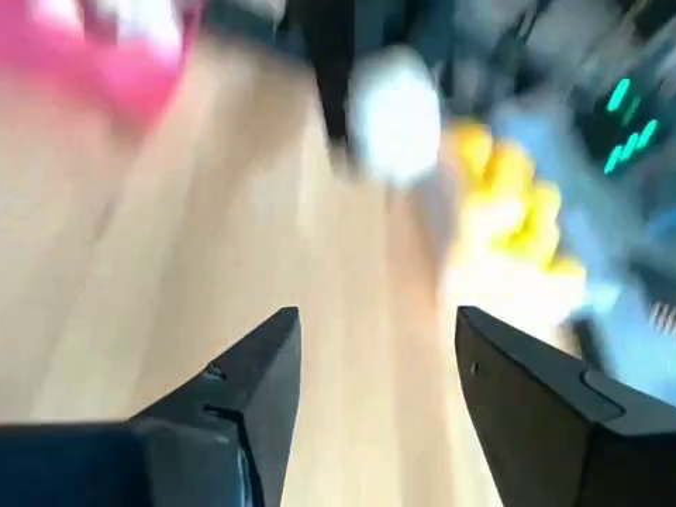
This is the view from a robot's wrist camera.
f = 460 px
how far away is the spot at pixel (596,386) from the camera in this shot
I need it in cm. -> It's 6.7 centimeters away.
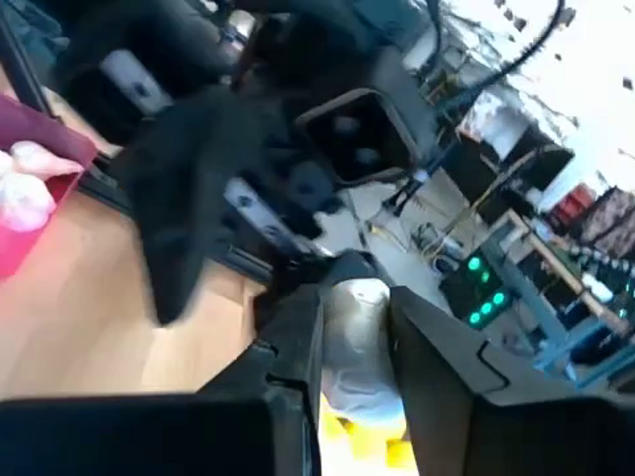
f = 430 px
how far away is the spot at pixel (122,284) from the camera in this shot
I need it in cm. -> It's 44.2 centimeters away.
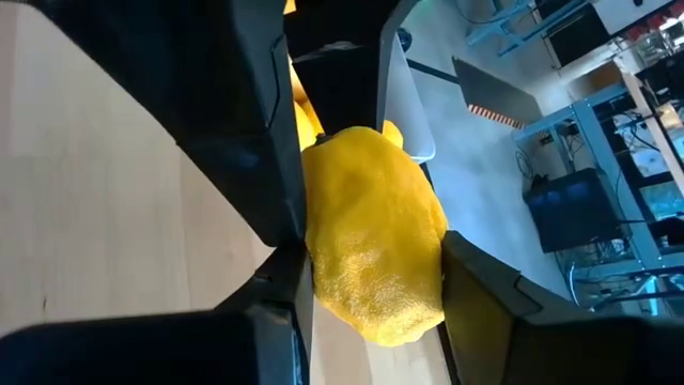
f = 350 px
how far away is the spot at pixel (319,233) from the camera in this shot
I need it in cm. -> It's 9.6 centimeters away.
